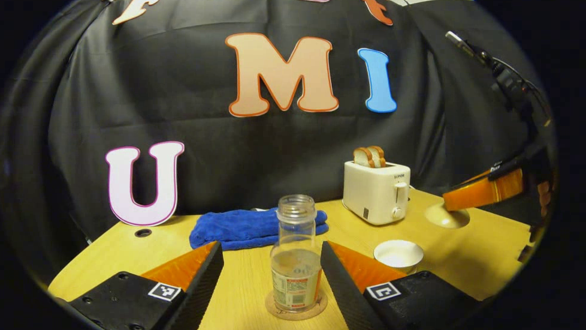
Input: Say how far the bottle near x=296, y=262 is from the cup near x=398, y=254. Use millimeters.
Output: 229 mm
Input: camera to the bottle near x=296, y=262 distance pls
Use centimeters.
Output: 15.8 cm
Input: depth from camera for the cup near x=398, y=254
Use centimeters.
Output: 26.7 cm
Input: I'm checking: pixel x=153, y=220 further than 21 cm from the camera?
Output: Yes
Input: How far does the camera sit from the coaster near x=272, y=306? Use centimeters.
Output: 19.6 cm
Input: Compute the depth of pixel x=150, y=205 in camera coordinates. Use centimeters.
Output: 42.9 cm
